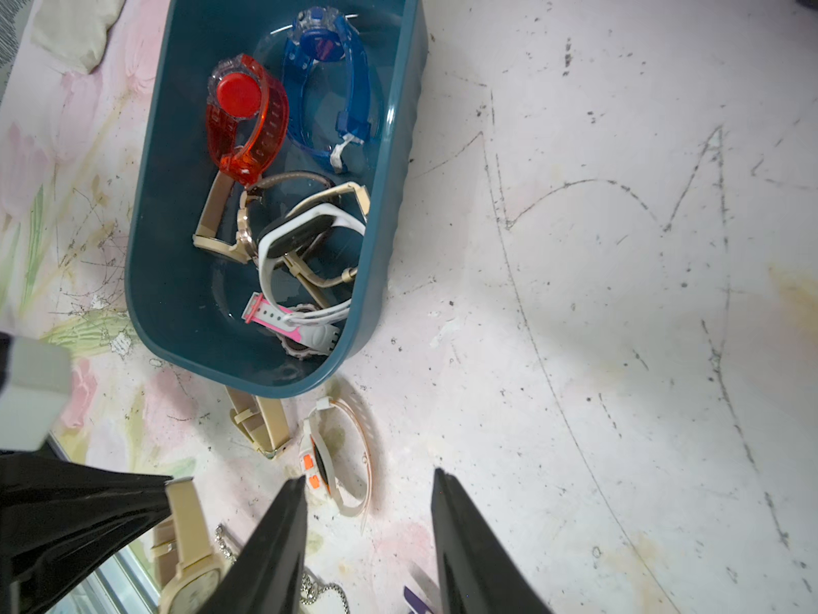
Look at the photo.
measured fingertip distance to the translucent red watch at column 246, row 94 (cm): 24.4
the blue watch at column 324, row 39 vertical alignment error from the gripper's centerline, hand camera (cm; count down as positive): -12.7
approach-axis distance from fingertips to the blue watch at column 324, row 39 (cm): 19.3
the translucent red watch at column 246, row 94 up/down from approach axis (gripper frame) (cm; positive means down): -10.0
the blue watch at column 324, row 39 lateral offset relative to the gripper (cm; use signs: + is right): -2.7
